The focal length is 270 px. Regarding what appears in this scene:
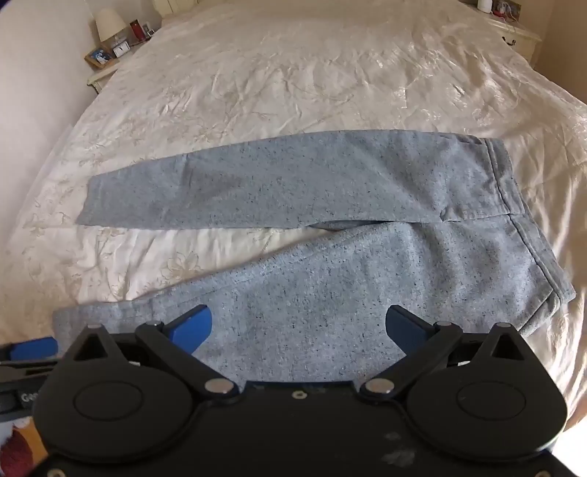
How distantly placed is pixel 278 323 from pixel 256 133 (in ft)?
1.10

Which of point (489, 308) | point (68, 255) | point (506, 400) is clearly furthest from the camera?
point (68, 255)

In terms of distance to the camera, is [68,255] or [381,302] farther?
[68,255]

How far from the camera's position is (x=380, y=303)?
0.962 feet

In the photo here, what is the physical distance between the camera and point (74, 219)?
0.45m

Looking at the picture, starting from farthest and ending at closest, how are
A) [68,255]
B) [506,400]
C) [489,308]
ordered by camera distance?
[68,255] > [489,308] > [506,400]

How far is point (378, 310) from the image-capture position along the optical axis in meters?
0.29

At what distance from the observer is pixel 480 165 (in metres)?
0.35

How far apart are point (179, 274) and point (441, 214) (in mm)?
372

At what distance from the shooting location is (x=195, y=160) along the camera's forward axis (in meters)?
0.46

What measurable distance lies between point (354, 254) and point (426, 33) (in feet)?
2.74

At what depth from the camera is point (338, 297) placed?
1.011 ft

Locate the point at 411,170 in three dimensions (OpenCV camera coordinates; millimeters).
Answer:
(167, -111, 362)

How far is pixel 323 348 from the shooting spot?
11.17 inches

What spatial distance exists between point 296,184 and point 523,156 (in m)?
0.44

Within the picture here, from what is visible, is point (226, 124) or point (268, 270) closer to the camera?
point (268, 270)

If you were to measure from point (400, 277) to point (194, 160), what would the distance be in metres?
0.40

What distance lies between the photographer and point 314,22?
0.70 m

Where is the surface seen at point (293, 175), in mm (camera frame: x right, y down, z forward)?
(-6, -106, 399)

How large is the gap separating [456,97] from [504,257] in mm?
388

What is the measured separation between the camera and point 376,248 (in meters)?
0.32

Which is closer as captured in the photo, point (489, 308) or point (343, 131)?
point (489, 308)

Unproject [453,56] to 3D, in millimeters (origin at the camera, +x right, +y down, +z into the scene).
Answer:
(442, -537, 533)
